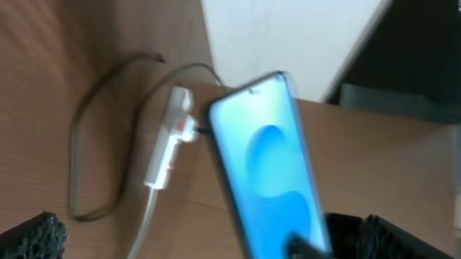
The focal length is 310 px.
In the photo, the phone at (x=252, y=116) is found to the right of the gripper.
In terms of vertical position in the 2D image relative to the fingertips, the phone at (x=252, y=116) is further up.
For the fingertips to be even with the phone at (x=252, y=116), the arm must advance 98 mm.
